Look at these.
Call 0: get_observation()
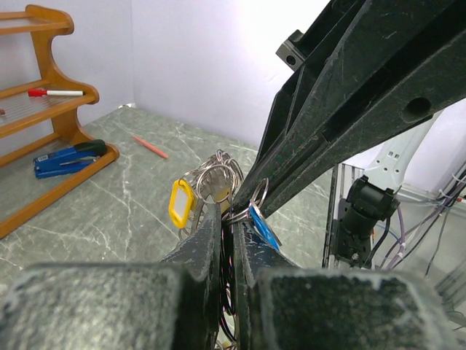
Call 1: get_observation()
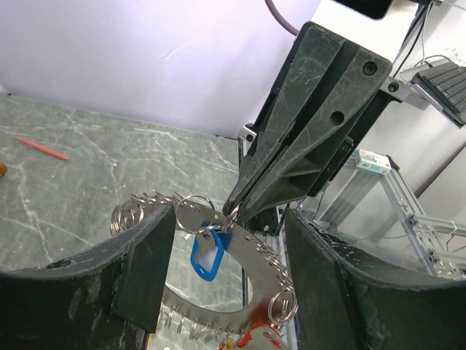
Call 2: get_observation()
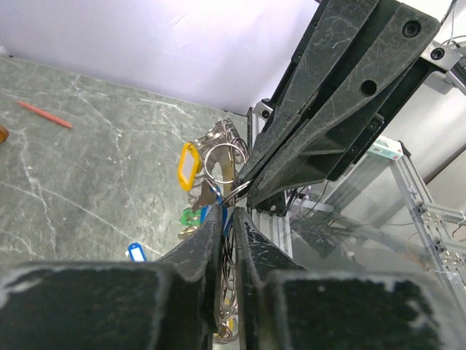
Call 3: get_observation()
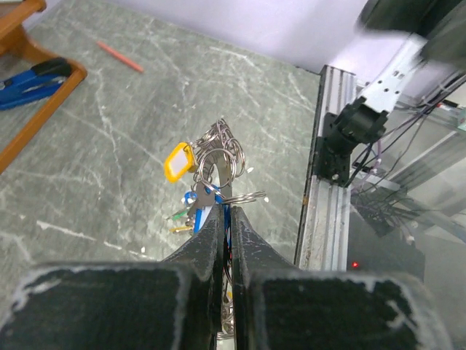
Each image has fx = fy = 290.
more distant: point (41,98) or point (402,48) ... point (41,98)
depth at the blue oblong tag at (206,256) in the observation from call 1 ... 17.4 cm
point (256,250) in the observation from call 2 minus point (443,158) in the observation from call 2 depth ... -114.7 cm
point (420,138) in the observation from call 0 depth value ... 48.2 cm
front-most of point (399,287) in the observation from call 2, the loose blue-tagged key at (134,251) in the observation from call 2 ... point (399,287) in the observation from call 2
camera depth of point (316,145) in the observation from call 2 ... 15.2 cm
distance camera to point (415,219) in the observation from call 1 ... 82.5 cm
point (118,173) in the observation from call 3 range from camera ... 52.8 cm
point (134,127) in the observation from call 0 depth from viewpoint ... 85.0 cm
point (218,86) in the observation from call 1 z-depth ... 82.6 cm
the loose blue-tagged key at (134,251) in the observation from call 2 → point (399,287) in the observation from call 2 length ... 52.7 cm
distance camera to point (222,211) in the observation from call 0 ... 14.0 cm
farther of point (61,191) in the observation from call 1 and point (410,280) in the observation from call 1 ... point (61,191) in the observation from call 1
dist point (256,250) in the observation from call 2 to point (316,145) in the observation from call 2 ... 8.3 cm
